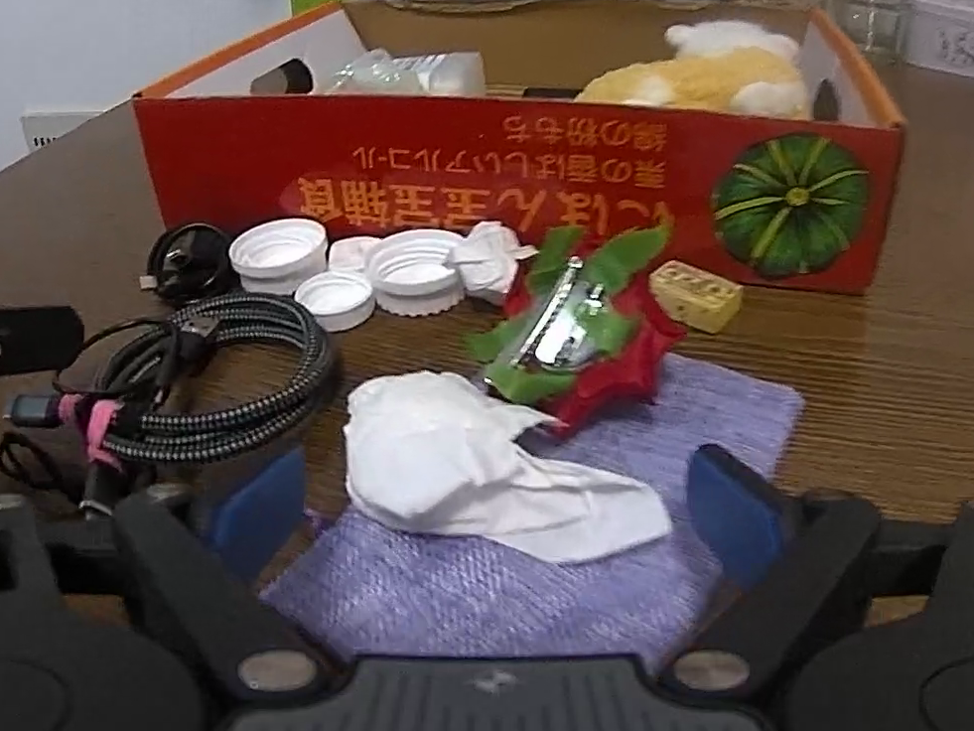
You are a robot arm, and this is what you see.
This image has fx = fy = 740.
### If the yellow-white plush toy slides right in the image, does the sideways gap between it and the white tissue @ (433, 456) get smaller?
No.

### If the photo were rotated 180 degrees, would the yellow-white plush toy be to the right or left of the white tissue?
Left.

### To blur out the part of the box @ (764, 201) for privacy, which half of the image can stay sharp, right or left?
Left.

